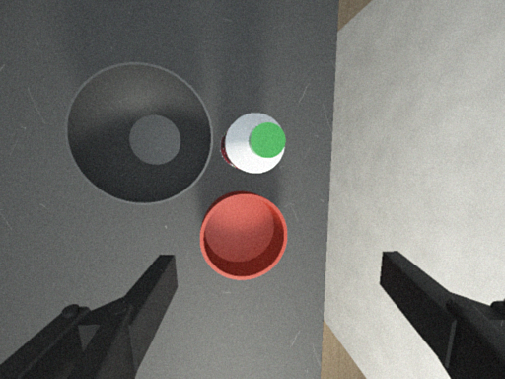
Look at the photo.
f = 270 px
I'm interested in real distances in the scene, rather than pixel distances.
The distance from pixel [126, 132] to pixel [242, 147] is 198 mm.
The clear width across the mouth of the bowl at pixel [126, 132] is 149 mm.
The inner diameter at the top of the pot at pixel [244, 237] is 109 mm.
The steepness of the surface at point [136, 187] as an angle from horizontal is 63 deg.
